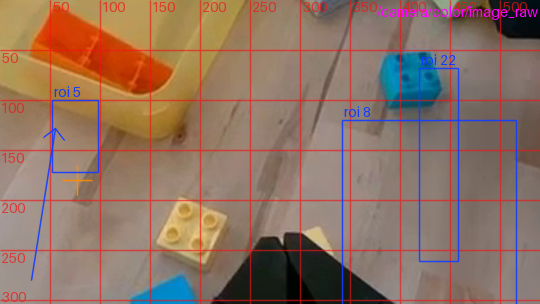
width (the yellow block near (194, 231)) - 1.3 inches
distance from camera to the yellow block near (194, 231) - 11.6 inches
